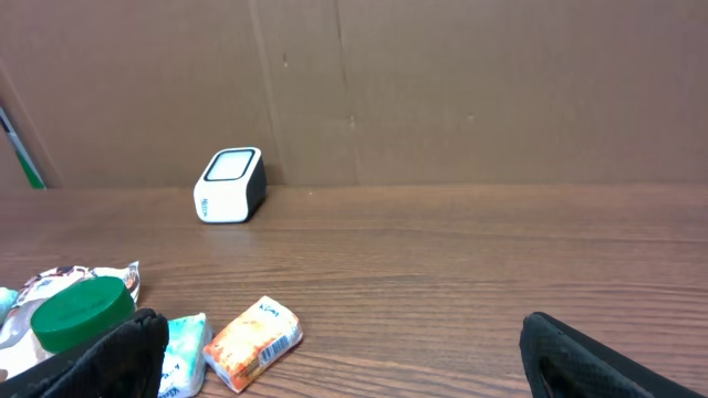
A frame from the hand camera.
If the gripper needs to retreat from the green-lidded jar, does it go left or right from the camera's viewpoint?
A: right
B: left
A
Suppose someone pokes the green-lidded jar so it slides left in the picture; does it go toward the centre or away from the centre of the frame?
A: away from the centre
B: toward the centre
A
